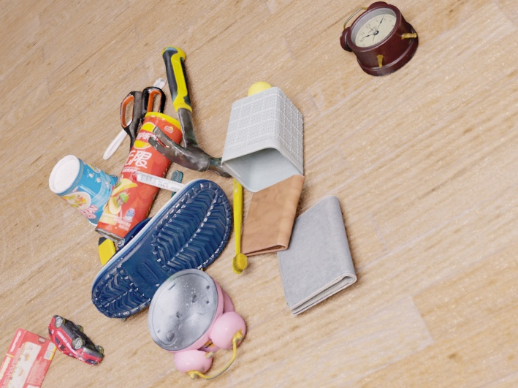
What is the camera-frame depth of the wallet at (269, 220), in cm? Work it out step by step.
Edge pixels: (303, 176), (243, 253)
Actual span parallel to the image plane ≈ 13.1 cm
Span in pixels = sqrt((303 - 243)^2 + (253 - 176)^2) = 98 px
Focal length ≈ 670 px
Distance = focal length * actual span / span in pixels = 670 * 13.1 / 98 = 89.6 cm
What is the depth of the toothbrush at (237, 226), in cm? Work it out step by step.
Edge pixels: (239, 182), (238, 273)
Actual span parallel to the image plane ≈ 12.8 cm
Span in pixels = sqrt((239 - 238)^2 + (273 - 182)^2) = 91 px
Distance = focal length * actual span / span in pixels = 670 * 12.8 / 91 = 94.2 cm
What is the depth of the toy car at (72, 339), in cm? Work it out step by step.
Edge pixels: (48, 326), (103, 357)
Actual span parallel to the image plane ≈ 10.0 cm
Span in pixels = sqrt((103 - 48)^2 + (357 - 326)^2) = 63 px
Distance = focal length * actual span / span in pixels = 670 * 10.0 / 63 = 106.3 cm
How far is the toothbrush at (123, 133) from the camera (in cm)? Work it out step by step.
Edge pixels: (164, 78), (104, 160)
Actual span parallel to the image plane ≈ 18.3 cm
Span in pixels = sqrt((164 - 104)^2 + (160 - 78)^2) = 102 px
Distance = focal length * actual span / span in pixels = 670 * 18.3 / 102 = 120.2 cm
